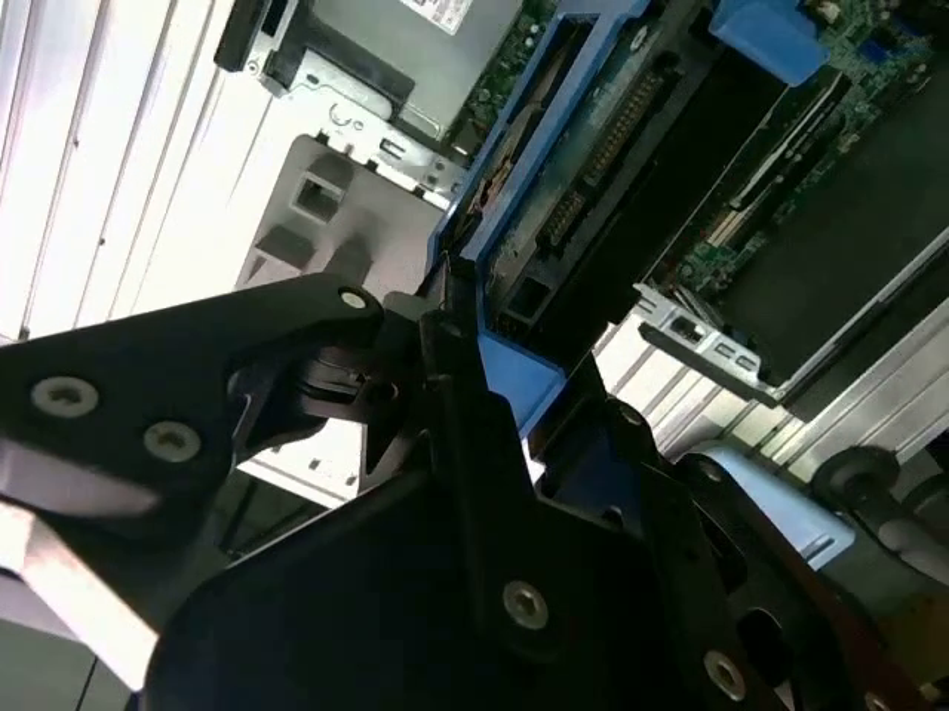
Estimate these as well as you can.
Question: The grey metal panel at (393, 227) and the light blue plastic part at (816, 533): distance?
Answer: The Euclidean distance from the grey metal panel at (393, 227) to the light blue plastic part at (816, 533) measures 509 millimeters.

